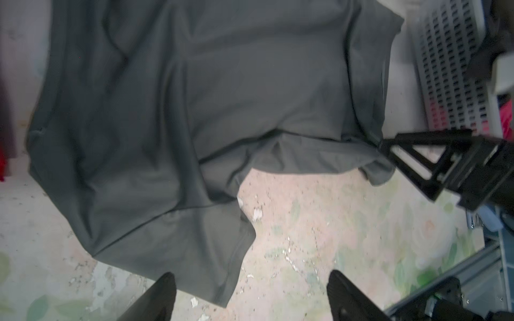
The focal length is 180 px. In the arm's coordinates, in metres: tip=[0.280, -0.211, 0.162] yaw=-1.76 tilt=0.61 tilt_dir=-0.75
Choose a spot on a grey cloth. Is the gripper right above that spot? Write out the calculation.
Grey cloth: at (190, 91)
Spot straight below the gripper: (208, 220)
Offset right in the image ~ -0.024 m
Offset up in the image ~ 0.158 m
Image right, in the arm's axes = (cos(yaw), sin(yaw)) = (cos(-1.76), sin(-1.76)) = (-0.188, -0.982)
Image up, in the arm's axes = (-sin(yaw), cos(yaw)) = (0.982, -0.188)
Move = offset right * image right + offset up * image up = -0.024 * (-0.188, -0.982) + 0.158 * (0.982, -0.188) = (0.160, -0.006) m
Goal = tip + move = (0.280, -0.211) + (0.160, -0.006) = (0.440, -0.217) m
Length of the move = sqrt(0.160**2 + (-0.006)**2) = 0.160 m
Lined up (within 0.02 m)? 0.160 >= 0.02, so no
